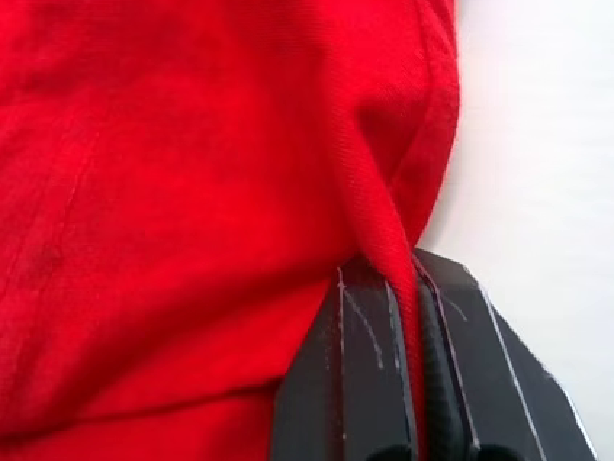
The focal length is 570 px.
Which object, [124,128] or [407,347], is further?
[124,128]

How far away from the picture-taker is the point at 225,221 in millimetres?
98

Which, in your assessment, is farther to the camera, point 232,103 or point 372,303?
point 232,103

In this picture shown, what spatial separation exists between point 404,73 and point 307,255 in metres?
0.033

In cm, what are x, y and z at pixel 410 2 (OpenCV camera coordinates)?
(1.8, -3.9, 9.7)

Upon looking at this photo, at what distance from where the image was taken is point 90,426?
0.089 m

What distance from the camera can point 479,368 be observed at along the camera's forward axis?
0.063 meters

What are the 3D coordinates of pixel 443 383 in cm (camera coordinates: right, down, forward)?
(1.5, 1.7, 6.3)

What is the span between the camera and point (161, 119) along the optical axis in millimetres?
106

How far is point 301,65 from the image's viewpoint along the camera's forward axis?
9.6cm

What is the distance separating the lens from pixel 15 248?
0.093 meters

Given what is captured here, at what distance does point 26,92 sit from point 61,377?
5.4 cm

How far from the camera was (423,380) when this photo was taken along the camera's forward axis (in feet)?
0.226

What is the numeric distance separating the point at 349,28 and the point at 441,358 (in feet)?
0.179

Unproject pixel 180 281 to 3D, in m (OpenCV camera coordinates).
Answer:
(-0.020, 0.008, 0.093)

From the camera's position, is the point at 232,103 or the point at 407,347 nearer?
the point at 407,347

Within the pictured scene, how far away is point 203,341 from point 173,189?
0.089 feet

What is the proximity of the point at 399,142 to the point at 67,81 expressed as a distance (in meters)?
0.063

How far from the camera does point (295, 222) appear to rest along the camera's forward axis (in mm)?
95

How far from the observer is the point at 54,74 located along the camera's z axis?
10.7 cm
